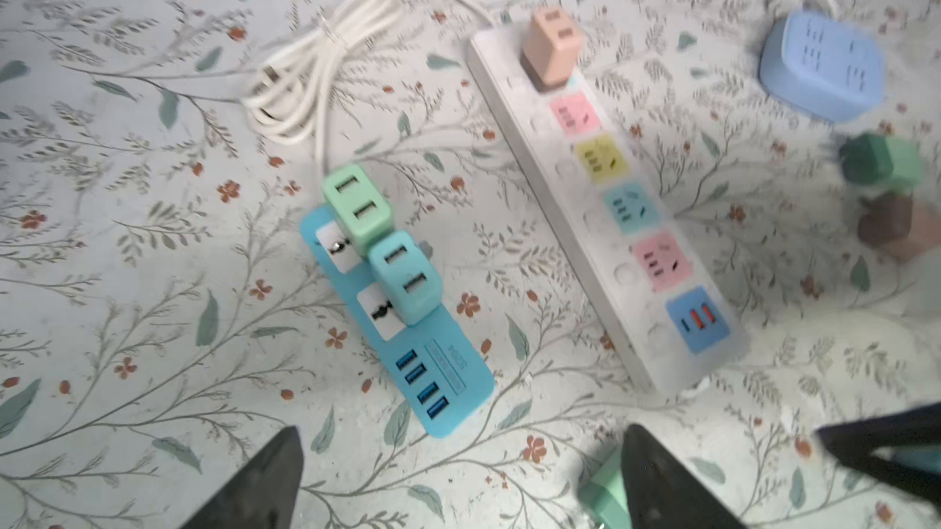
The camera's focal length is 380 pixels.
Which side of the image centre is crowded by the green cube plug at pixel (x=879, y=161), right or left? Answer in JSON.
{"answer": "right"}
Which side edge of the image does the white power strip manage to be nearer to than the green cube plug, right or left? Answer in JSON.
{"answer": "left"}
If the camera had to face the white power strip squarely, which way would it rotate, left or right? Answer in JSON.
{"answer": "right"}
If the photo were a map with north at the top, would the green cube plug be south of the white power strip? Answer in JSON.
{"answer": "no"}
